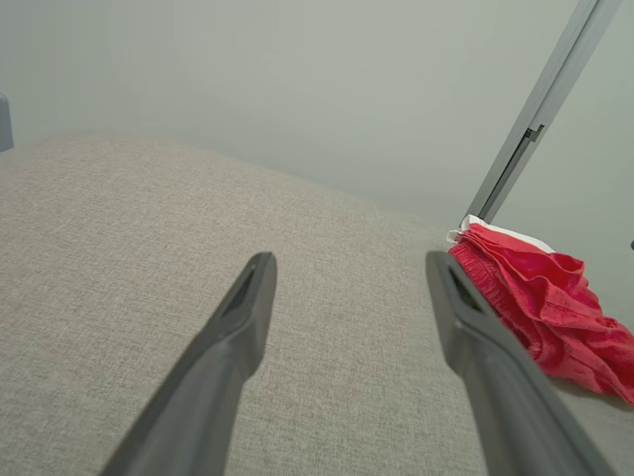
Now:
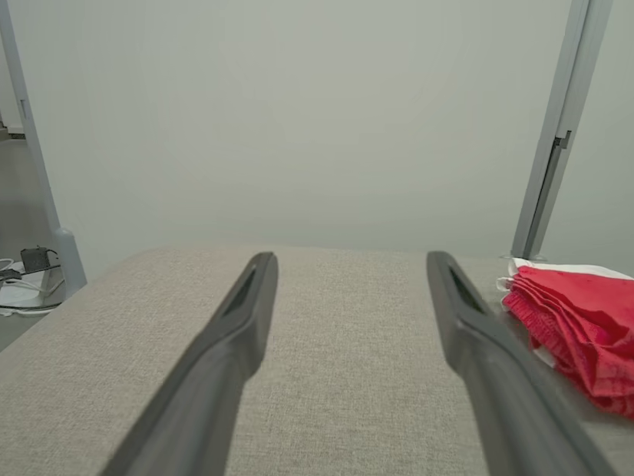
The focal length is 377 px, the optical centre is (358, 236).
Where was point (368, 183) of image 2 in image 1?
[343, 123]
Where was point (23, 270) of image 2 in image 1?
out of view
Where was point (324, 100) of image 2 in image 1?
[318, 23]
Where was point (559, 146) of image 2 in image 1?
[529, 138]
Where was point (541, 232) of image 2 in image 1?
[492, 214]
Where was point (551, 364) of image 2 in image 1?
hidden
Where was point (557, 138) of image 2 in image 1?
[529, 130]
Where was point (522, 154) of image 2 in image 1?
[495, 134]
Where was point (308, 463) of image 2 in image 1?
hidden
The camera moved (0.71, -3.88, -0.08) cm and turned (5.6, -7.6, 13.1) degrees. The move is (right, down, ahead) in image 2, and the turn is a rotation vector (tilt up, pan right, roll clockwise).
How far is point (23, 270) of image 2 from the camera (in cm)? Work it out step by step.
Match in image 1: out of view, so can't triangulate
Depth by eye ≈ 104.6 cm
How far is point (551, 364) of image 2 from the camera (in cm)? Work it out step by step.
Match in image 1: hidden, so can't triangulate
Depth by eye ≈ 29.0 cm
